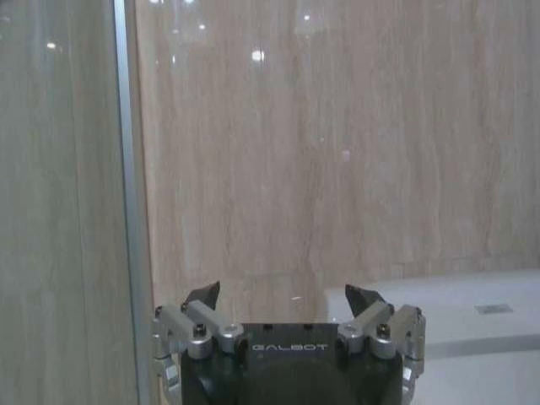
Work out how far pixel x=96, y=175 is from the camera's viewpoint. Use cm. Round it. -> ~58 cm
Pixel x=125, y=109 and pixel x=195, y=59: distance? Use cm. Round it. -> ~17 cm
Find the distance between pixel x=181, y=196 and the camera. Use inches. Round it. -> ~24 in
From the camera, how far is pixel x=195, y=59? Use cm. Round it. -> ~63 cm
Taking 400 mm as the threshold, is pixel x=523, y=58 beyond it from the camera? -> yes
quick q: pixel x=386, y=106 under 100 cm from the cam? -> yes
